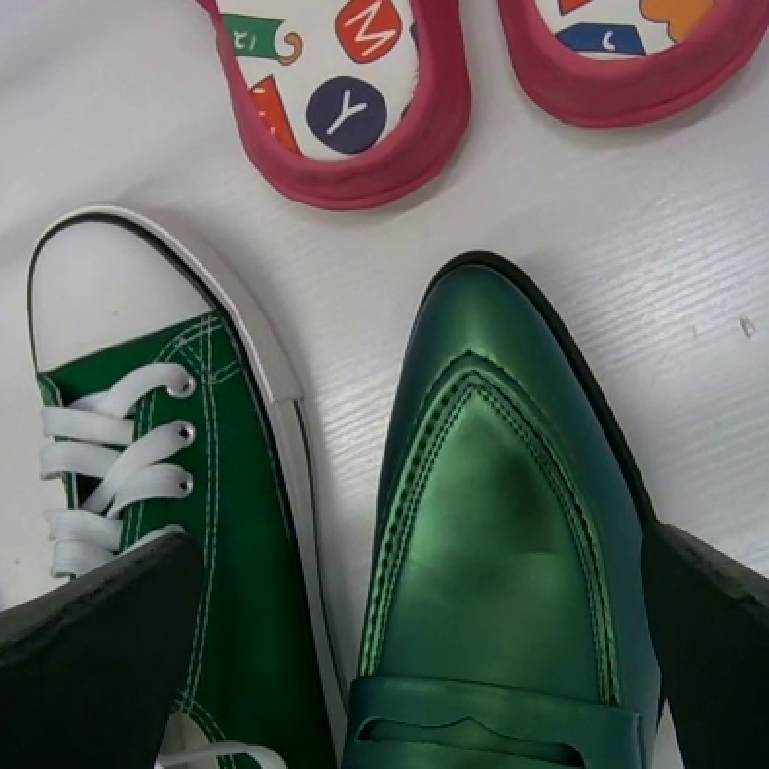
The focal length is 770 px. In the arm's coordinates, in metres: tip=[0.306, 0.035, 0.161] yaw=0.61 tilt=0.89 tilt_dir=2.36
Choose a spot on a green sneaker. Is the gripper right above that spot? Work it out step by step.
Green sneaker: pixel (252, 579)
Spot straight below the gripper: (488, 510)
Error right in the image ≈ -0.086 m
Error up in the image ≈ -0.025 m
Image right, in the arm's axes = (cos(yaw), sin(yaw)) = (cos(0.61), sin(0.61)) = (0.820, 0.573)
Image up, in the arm's axes = (-sin(yaw), cos(yaw)) = (-0.573, 0.820)
Move = error right × image right + error up × image up = -0.086 × (0.820, 0.573) + (-0.025) × (-0.573, 0.820) = (-0.056, -0.070) m
New position = tip + move = (0.306, 0.035) + (-0.056, -0.070) = (0.250, -0.035) m
Distance to move = √((-0.056)² + (-0.070)²) = 0.090 m
Lined up (within 0.02 m)? 0.090 ≥ 0.02, so no
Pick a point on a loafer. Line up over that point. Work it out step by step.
Loafer: pixel (503, 598)
Spot straight below the gripper: (488, 510)
Error right in the image ≈ 0.004 m
Error up in the image ≈ -0.025 m
Image right, in the arm's axes = (cos(yaw), sin(yaw)) = (cos(0.61), sin(0.61)) = (0.820, 0.573)
Image up, in the arm's axes = (-sin(yaw), cos(yaw)) = (-0.573, 0.820)
Move = error right × image right + error up × image up = 0.004 × (0.820, 0.573) + (-0.025) × (-0.573, 0.820) = (0.018, -0.018) m
New position = tip + move = (0.306, 0.035) + (0.018, -0.018) = (0.324, 0.017) m
Distance to move = √(0.018² + (-0.018)²) = 0.025 m
Lined up before moving (within 0.02 m)? 0.025 ≥ 0.02, so no
